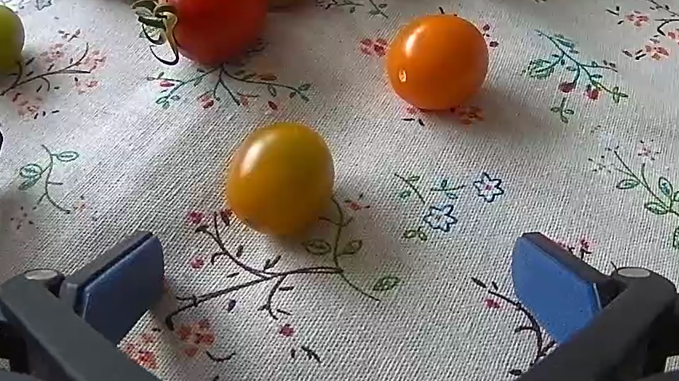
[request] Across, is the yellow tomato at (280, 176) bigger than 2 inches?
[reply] nope
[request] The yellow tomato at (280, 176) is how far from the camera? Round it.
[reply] 0.15 meters
